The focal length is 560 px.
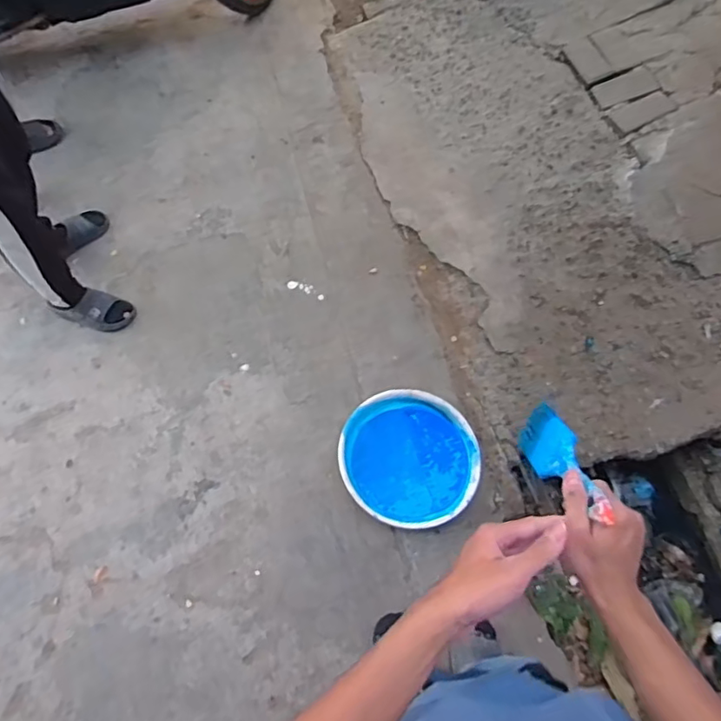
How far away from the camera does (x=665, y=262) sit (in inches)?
68.54

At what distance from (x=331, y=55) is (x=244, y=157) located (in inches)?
25.63

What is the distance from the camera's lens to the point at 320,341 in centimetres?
169.4

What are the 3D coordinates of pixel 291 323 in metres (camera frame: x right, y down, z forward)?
(-0.214, -0.114, 1.720)

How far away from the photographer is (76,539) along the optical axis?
146.7cm

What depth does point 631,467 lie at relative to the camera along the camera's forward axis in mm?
1801

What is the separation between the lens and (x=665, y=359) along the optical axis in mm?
1629

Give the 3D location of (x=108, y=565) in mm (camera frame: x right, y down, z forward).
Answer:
(-644, 522, 1428)

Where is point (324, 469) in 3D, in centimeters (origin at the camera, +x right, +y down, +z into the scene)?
(-9.9, 30.1, 153.9)

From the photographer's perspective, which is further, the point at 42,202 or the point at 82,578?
the point at 42,202

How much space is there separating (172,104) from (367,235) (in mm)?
952

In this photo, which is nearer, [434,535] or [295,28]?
[434,535]

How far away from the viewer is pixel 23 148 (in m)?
1.437

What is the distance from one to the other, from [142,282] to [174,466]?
61.9 centimetres

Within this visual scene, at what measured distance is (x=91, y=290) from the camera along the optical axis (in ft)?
5.505

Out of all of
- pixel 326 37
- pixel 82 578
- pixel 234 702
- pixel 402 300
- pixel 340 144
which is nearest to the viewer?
pixel 234 702

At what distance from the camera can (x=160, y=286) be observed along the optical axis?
178.1cm

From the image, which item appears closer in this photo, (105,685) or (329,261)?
(105,685)

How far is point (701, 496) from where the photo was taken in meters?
1.674

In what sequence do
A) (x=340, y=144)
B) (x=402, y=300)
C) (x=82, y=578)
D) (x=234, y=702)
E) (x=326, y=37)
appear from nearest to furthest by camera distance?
(x=234, y=702) < (x=82, y=578) < (x=402, y=300) < (x=340, y=144) < (x=326, y=37)

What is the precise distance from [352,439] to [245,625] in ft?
1.718

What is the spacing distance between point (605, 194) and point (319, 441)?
126.7cm

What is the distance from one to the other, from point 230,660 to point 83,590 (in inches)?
16.53
